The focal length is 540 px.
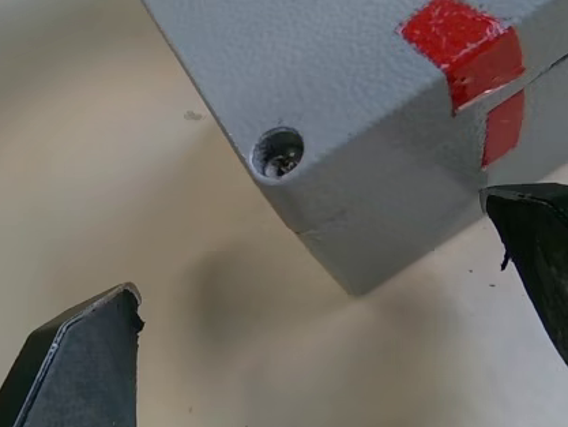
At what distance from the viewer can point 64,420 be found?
7.1cm

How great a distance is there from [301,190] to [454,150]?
1.27 inches

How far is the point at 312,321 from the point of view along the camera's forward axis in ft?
0.42

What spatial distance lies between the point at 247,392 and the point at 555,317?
7.1 cm

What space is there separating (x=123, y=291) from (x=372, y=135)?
2.18 inches

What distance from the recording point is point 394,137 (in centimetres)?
8.1

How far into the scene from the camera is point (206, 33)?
0.09 meters

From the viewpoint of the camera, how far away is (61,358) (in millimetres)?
75

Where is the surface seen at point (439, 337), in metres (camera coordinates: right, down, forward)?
(0.035, 0.028, 0.120)

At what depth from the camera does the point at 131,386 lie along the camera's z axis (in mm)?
94

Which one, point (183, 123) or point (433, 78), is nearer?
point (433, 78)

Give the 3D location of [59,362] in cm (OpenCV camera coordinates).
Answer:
(-3.2, 2.1, 7.4)

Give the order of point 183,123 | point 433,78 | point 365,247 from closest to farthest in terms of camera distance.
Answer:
point 433,78 < point 365,247 < point 183,123

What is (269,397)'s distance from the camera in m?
0.12

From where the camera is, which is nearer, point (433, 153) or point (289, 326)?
point (433, 153)

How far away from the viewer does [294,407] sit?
12.2cm

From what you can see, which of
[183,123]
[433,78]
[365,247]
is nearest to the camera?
[433,78]

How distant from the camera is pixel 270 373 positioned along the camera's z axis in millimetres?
127

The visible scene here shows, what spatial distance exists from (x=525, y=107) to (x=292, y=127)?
0.149 ft

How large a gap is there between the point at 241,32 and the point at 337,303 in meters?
0.07

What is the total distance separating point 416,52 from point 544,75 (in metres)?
0.03

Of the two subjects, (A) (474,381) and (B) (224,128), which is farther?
(A) (474,381)

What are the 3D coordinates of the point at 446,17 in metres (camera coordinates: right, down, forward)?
(0.024, -0.029, 0.078)
